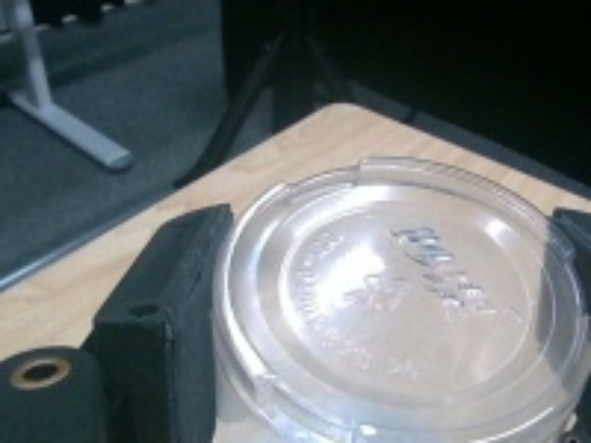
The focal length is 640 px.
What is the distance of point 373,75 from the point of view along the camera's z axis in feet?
4.575

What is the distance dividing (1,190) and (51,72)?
617mm

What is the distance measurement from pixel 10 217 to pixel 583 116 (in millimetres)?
1184

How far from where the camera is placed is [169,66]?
2.047 meters

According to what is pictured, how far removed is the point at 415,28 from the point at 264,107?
0.697m

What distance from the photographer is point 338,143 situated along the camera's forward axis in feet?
1.944

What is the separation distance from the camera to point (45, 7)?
7.133ft

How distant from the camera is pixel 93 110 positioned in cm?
181.8

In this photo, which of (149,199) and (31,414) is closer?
(31,414)

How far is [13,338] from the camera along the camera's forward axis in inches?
15.84

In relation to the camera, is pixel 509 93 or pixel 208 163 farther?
pixel 208 163

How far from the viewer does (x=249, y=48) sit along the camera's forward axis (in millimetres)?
1625

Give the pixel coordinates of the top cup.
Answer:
(400,323)

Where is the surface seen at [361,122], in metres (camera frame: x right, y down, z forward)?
(0.065, -0.096, 0.623)

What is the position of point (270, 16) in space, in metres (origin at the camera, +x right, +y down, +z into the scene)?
(-0.057, -0.482, 1.525)

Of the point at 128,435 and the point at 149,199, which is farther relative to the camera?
the point at 149,199

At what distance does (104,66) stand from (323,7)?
2.983 ft

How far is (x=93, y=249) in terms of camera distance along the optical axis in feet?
1.542
